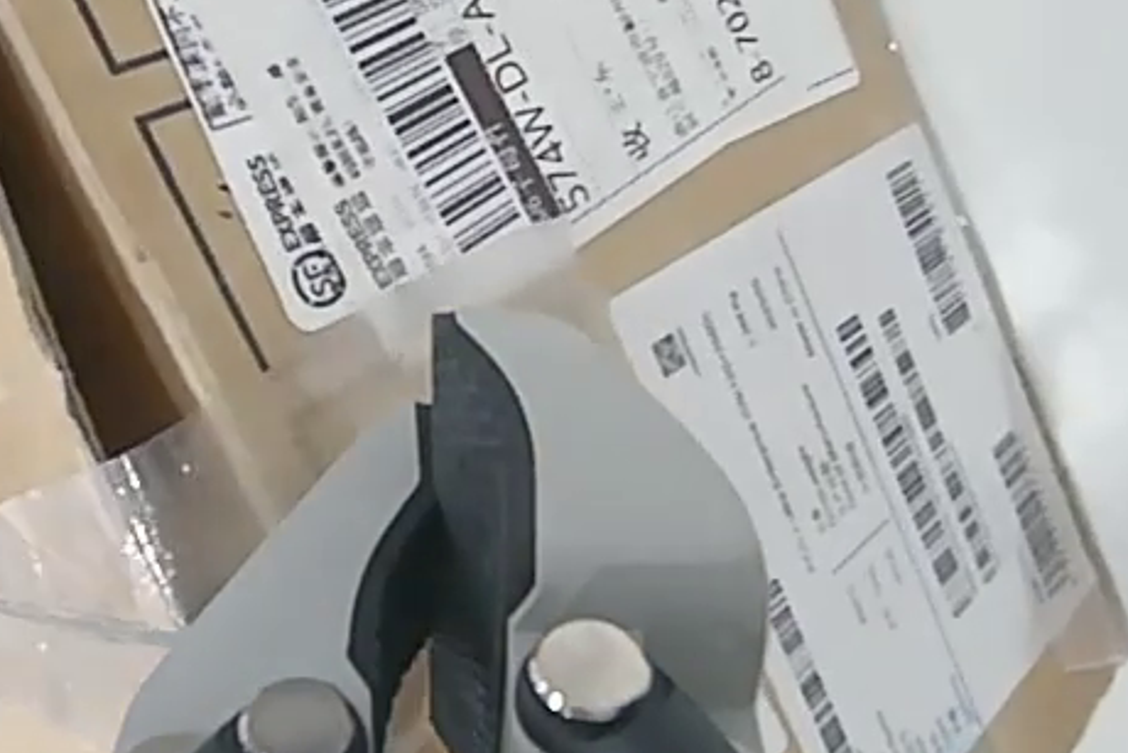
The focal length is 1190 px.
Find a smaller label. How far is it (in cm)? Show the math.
Location: (834, 347)
Opposite edges: (763, 211), (981, 734)
Size in the image = √((981 − 763)² + (734 − 211)²) = 567 px
Actual size ≈ 9.9 cm
Depth = focal length × actual size / size in the image = 1190 × 9.9 / 567 = 20.8 cm
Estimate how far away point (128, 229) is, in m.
0.121
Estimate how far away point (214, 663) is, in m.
0.090
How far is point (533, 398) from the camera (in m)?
0.098
